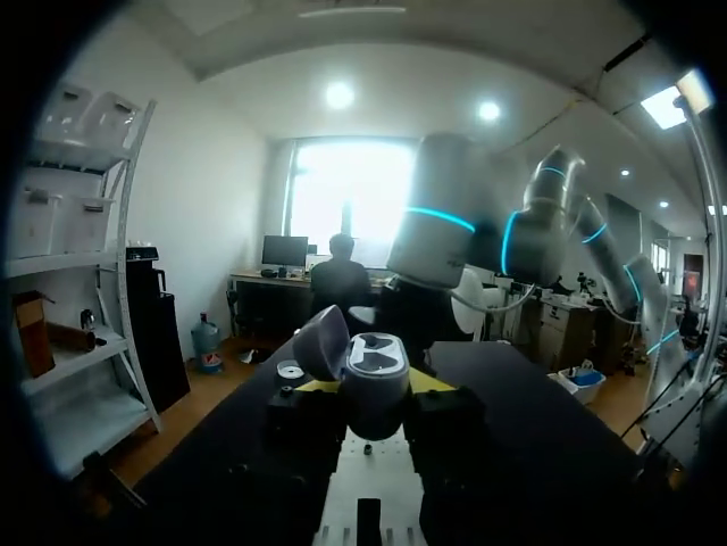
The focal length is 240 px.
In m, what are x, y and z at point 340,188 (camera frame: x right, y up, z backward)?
(-0.414, 1.095, -2.746)

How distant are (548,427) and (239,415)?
1.643 ft

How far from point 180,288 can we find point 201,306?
1.132ft

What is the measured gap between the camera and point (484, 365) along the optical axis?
0.527 m

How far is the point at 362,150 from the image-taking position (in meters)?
2.665

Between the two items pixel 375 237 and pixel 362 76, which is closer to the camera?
pixel 362 76

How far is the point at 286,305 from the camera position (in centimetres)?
263.3

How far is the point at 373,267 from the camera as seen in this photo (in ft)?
9.247

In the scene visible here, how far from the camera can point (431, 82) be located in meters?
1.485

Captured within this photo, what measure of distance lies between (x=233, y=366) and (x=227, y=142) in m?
2.098

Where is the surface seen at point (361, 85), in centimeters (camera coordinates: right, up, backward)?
(-11.0, 169.4, -160.4)

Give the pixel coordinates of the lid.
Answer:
(320,340)

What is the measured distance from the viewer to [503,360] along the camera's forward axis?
0.554 metres

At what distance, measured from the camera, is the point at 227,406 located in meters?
0.299

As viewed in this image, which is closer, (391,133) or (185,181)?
(185,181)

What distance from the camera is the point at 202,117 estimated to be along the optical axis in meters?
1.283

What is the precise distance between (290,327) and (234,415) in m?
2.528
